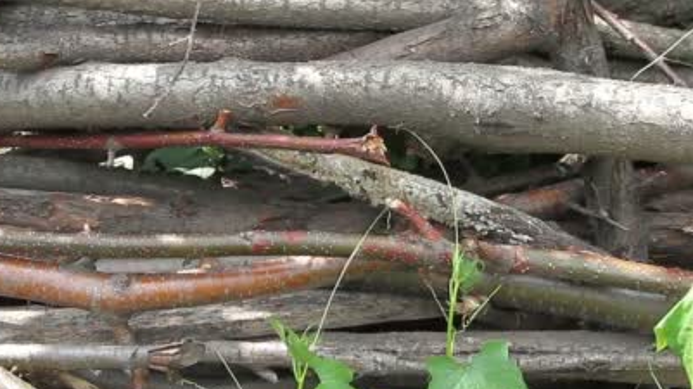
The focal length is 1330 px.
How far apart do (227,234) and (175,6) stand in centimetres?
47

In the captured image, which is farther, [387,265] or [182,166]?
[182,166]

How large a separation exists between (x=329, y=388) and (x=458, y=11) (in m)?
0.84

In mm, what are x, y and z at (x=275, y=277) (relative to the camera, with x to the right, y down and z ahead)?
(-117, 138, 2193)

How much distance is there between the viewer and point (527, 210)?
8.06 feet

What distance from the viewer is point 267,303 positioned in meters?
2.36

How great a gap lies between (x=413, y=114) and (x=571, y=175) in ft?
1.58

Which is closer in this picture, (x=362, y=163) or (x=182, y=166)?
(x=362, y=163)

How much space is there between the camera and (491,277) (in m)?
2.21

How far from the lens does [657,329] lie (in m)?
1.87

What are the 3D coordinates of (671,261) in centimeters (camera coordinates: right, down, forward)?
(62, 13, 254)

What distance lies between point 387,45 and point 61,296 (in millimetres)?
728

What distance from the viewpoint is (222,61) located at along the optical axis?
2327mm

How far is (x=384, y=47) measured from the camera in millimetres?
2387

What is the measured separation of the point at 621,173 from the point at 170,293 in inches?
33.0

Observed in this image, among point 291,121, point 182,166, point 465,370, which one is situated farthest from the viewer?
point 182,166

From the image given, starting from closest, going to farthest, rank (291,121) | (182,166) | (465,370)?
1. (465,370)
2. (291,121)
3. (182,166)

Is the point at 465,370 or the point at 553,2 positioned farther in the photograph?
the point at 553,2

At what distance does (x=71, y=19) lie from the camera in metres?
2.56

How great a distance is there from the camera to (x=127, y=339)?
2251mm

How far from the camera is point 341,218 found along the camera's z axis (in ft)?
7.96

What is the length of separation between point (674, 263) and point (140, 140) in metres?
1.03

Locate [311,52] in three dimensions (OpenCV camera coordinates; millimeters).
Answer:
(-65, -266, 2494)
